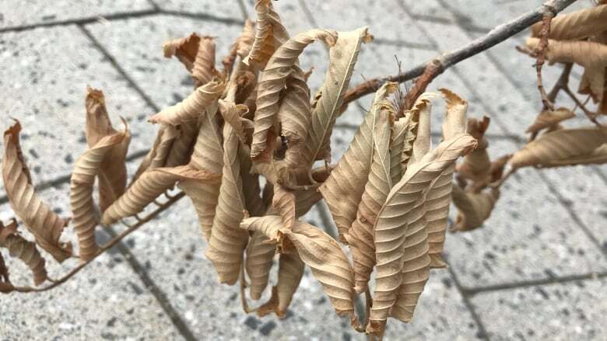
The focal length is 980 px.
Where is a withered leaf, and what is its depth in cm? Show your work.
Pixel: (402, 239)
Opposite edges: (371, 332), (446, 140)
Apparent span = √((446 - 371)² + (332 - 140)²) = 206 px
True span ≈ 6.8 cm
Distance = focal length · true span / apparent span = 980 · 6.8 / 206 = 32.3 cm
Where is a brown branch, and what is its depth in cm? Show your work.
Pixel: (103, 248)
Opposite edges: (18, 291), (184, 193)
Apparent span = √((184 - 18)² + (291 - 193)²) = 193 px
True span ≈ 8.2 cm
Distance = focal length · true span / apparent span = 980 · 8.2 / 193 = 41.6 cm
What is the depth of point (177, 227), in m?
0.608
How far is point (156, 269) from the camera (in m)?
0.573
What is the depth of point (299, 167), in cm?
35.4
